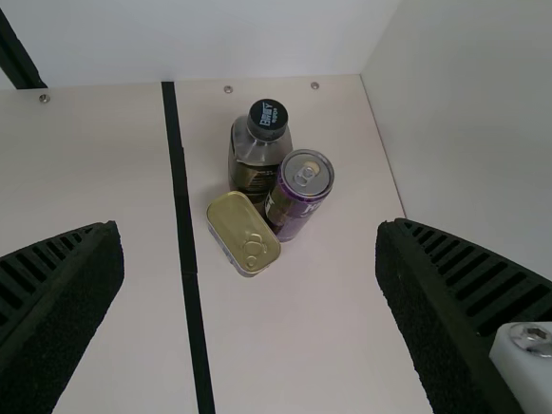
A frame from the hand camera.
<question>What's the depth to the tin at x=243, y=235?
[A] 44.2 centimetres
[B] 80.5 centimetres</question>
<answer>[A] 44.2 centimetres</answer>
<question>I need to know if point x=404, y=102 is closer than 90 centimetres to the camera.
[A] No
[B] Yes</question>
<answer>[B] Yes</answer>
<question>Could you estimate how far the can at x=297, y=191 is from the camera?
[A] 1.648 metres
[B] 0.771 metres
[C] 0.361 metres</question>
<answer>[C] 0.361 metres</answer>
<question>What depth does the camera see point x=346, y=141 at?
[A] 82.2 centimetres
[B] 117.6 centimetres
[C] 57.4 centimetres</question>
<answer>[C] 57.4 centimetres</answer>
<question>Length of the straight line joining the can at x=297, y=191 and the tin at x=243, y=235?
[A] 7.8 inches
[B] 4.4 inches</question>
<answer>[B] 4.4 inches</answer>
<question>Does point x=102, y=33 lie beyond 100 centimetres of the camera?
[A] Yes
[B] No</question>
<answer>[B] No</answer>
